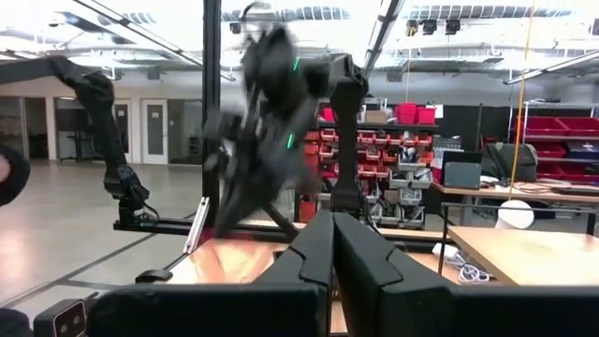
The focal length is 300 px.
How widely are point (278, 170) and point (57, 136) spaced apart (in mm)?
5439

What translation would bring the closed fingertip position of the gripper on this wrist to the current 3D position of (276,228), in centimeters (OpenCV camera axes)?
(-7.6, 13.9, 70.4)

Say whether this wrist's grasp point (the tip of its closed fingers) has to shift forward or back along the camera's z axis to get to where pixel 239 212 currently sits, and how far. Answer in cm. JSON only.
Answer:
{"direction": "forward", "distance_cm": 22.7}

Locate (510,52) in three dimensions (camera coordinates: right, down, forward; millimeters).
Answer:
(2663, -1492, 3808)

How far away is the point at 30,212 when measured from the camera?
360.2cm

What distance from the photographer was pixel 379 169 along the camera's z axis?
7.328 ft

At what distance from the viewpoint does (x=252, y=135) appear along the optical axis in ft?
1.08

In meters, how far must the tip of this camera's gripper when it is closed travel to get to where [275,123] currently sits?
0.24

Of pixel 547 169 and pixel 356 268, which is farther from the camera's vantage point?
pixel 547 169

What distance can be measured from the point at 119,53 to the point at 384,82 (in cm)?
376.1

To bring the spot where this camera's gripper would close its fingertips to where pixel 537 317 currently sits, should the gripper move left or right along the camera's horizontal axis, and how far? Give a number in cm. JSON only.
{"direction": "right", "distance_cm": 1.7}

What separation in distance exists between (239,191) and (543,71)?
5.12 metres

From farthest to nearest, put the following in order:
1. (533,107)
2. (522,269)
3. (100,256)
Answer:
1. (533,107)
2. (100,256)
3. (522,269)

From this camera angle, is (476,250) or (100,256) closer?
(476,250)

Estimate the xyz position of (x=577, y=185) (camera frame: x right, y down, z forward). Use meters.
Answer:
(2.082, 0.117, 2.253)

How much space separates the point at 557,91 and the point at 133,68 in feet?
19.22

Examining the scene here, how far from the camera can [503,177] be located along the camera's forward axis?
8.157ft

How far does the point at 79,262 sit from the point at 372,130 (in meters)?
2.52

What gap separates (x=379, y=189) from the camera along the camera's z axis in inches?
88.99

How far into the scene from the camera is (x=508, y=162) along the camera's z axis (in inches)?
101.04

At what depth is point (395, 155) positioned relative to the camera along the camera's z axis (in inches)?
86.49

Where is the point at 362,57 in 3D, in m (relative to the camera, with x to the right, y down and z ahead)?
(0.824, -1.504, 4.031)

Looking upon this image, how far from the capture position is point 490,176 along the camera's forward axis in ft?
8.45

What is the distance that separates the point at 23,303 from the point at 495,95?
517.7cm

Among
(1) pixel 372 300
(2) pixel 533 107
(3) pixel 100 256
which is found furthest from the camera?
(2) pixel 533 107

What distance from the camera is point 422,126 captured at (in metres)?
2.15

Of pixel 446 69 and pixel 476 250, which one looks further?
pixel 446 69
